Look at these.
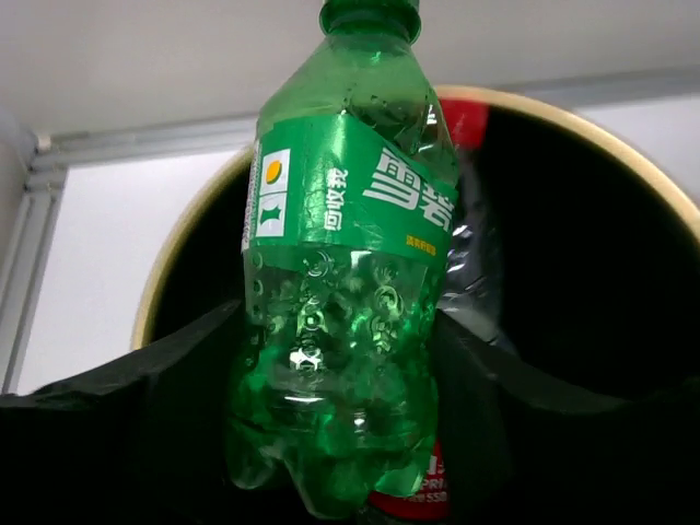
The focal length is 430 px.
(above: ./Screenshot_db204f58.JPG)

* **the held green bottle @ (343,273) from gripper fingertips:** 1.3 in.
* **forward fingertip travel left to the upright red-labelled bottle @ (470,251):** 1.6 in.
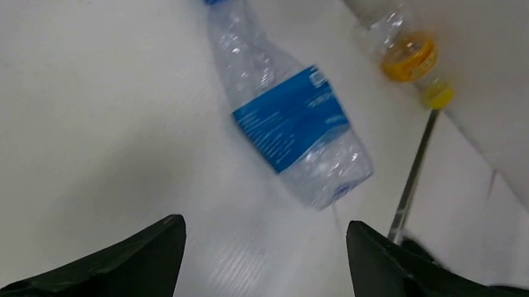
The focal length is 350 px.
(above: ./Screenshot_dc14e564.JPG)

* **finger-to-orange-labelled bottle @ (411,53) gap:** 12.8 in.
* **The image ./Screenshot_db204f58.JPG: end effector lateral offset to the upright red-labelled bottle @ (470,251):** 2.3 in right.
